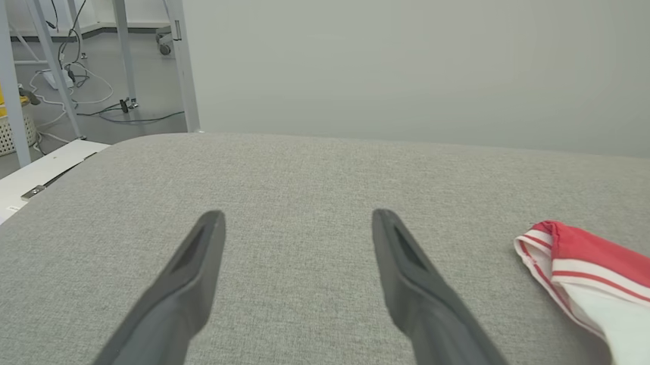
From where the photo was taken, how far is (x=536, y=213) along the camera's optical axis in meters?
0.33

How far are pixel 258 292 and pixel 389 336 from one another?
0.09 metres

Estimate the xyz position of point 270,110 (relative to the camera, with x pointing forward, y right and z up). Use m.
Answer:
(0.724, -0.107, 0.142)

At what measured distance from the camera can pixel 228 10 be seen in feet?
2.08

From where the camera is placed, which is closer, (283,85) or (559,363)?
(559,363)

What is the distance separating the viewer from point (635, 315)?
0.22m

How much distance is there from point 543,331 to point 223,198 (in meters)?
0.26

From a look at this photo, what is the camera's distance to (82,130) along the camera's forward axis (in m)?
1.38

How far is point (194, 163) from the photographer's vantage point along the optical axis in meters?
0.40

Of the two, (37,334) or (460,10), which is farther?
(460,10)

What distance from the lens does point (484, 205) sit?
0.34m

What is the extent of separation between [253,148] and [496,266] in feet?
0.93

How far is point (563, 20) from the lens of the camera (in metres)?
0.58

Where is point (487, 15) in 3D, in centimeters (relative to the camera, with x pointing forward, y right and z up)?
(59.3, 24.5, 25.4)

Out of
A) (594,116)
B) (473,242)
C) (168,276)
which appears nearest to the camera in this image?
(168,276)

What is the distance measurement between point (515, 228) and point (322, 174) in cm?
17.7

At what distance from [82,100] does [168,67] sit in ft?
1.94

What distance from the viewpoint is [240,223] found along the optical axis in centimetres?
30.6

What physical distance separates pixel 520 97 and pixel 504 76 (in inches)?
1.87

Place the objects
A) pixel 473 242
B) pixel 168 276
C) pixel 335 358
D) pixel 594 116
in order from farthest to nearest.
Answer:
pixel 594 116 > pixel 473 242 > pixel 335 358 > pixel 168 276

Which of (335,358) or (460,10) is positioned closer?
(335,358)

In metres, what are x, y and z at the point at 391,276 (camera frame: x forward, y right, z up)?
(0.090, 0.016, -0.022)

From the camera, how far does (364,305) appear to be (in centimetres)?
24.3
